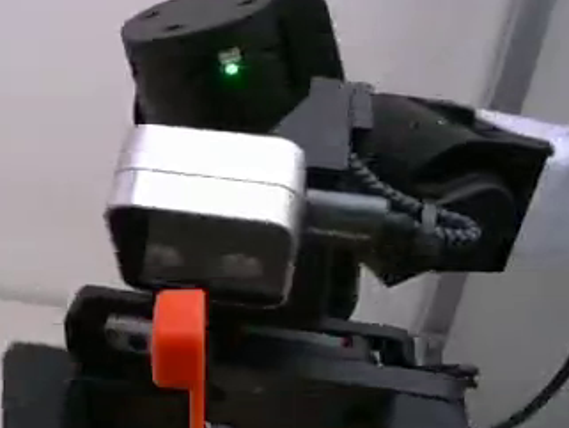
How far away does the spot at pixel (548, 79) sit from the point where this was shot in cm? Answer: 92.2 cm
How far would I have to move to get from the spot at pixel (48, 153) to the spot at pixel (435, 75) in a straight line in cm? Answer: 53.6 cm
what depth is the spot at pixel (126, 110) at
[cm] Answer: 92.8 cm
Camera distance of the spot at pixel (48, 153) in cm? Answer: 94.8 cm
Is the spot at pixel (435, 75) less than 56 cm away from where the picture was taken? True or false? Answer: False
